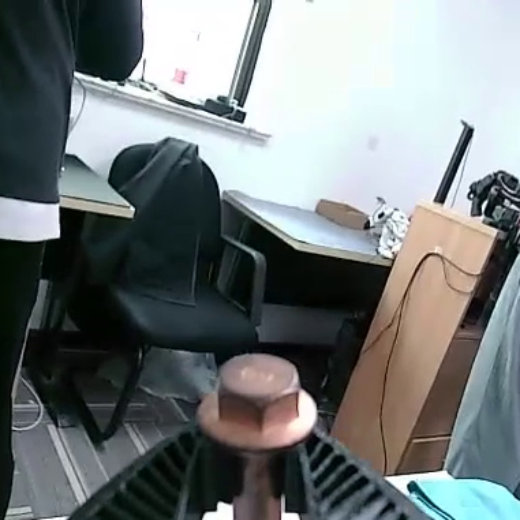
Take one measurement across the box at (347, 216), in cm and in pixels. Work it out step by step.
True size ~ 23.0 cm
Edge pixels: (319, 204), (365, 224)
Apparent size = sqrt((365 - 319)**2 + (224 - 204)**2) = 50 px
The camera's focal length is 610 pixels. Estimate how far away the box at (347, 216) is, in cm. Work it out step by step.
Depth = focal length * true size / apparent size = 610 * 23.0 / 50 = 280.6 cm
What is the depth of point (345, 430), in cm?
247.5
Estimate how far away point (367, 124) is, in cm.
276.3
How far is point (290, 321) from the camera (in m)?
2.932
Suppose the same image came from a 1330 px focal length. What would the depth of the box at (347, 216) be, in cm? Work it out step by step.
Depth = focal length * true size / apparent size = 1330 * 23.0 / 50 = 611.8 cm
